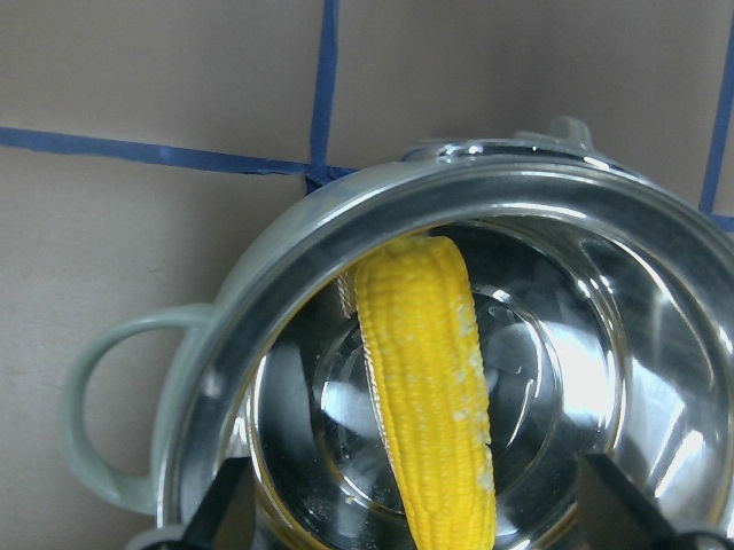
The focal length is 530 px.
Do you think pixel x=159, y=30 or pixel x=586, y=174 is closer to the camera?
=> pixel x=586, y=174
I want to know how far pixel x=543, y=62 is from pixel x=221, y=368.
=> approx. 25.4cm
Find the distance between pixel x=169, y=42 and pixel x=586, y=174.
=> approx. 22.5cm
